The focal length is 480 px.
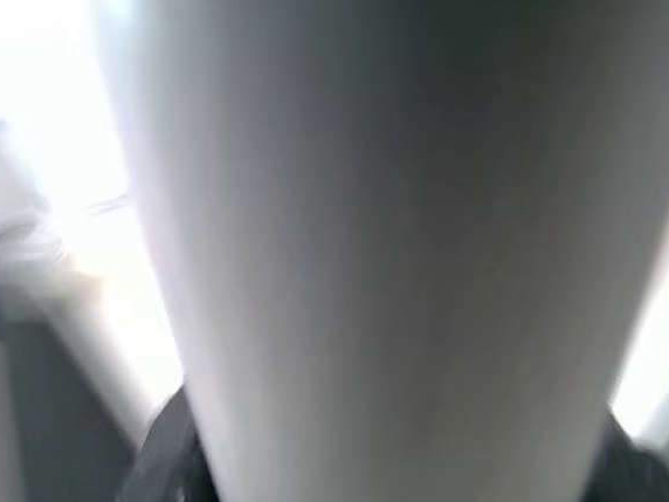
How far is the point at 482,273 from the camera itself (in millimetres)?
45

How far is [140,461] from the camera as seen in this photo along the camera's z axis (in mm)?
61

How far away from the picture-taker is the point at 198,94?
39 mm

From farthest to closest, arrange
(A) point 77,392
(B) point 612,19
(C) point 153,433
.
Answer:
(A) point 77,392
(C) point 153,433
(B) point 612,19

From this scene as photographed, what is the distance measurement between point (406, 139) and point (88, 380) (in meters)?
0.261

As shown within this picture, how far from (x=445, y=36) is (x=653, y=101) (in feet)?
0.065

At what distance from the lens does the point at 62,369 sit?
0.848ft

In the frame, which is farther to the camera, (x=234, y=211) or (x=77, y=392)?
(x=77, y=392)

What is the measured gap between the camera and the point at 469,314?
0.047 metres

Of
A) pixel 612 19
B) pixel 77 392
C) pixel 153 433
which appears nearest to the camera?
pixel 612 19

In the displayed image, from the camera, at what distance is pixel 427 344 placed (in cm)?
4.9

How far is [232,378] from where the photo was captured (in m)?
0.055

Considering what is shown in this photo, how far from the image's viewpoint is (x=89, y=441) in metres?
0.215

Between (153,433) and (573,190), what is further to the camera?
(153,433)

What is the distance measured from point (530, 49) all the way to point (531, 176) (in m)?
0.010

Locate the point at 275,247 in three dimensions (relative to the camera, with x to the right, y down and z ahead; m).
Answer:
(-0.006, 0.000, 0.045)

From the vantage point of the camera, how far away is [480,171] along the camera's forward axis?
0.134ft

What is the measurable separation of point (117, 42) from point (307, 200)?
2.1 centimetres

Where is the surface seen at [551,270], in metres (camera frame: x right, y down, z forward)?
(0.021, 0.002, 0.046)

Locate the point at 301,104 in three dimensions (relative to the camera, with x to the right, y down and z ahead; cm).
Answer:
(-0.3, -1.2, 3.8)

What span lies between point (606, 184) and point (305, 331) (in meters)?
0.032

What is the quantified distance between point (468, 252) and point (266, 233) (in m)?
0.019
